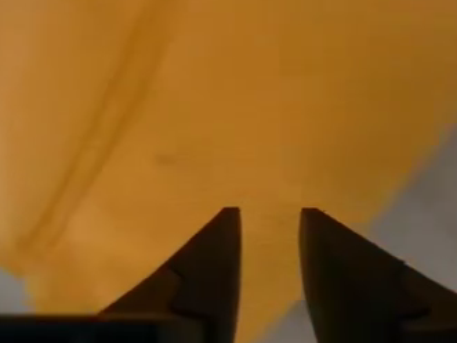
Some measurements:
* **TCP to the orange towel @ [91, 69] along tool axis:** 5.4 cm
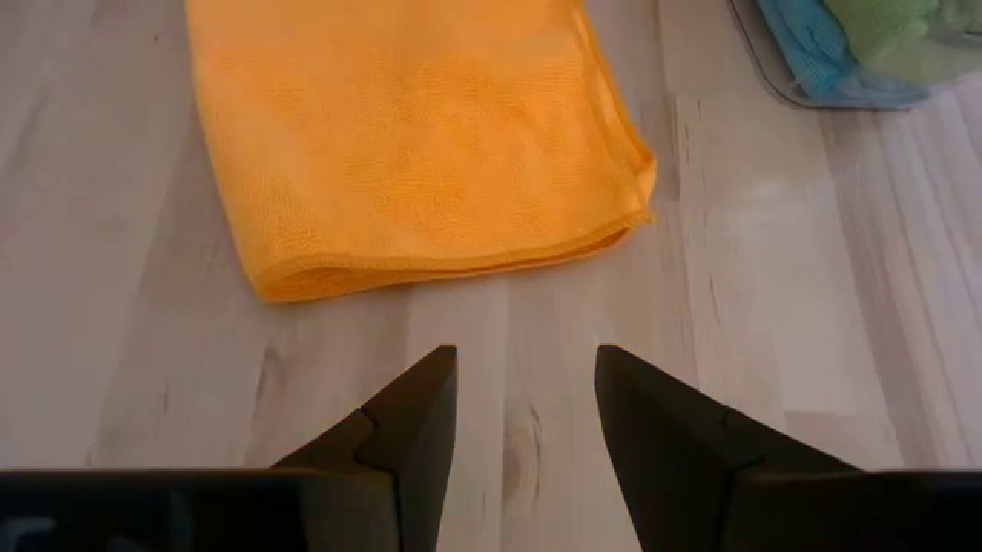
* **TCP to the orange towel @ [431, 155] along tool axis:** 13.2 cm
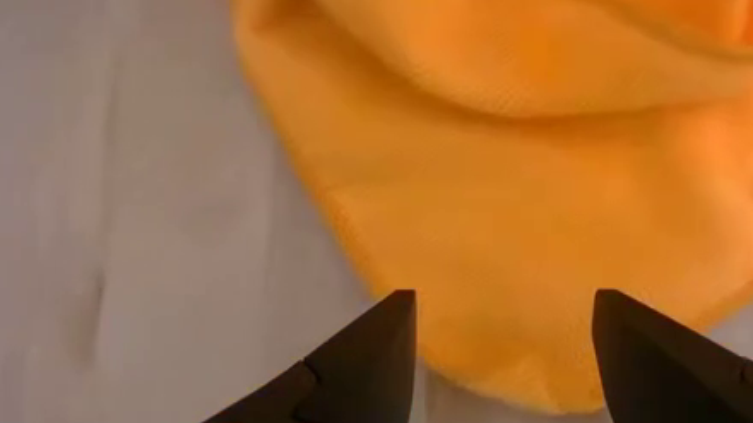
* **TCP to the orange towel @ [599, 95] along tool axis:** 6.6 cm
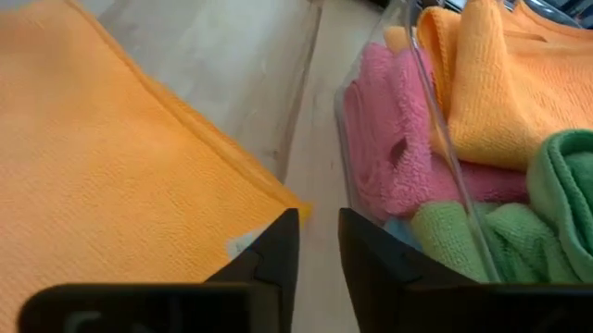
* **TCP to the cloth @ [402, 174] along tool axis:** 4.5 cm
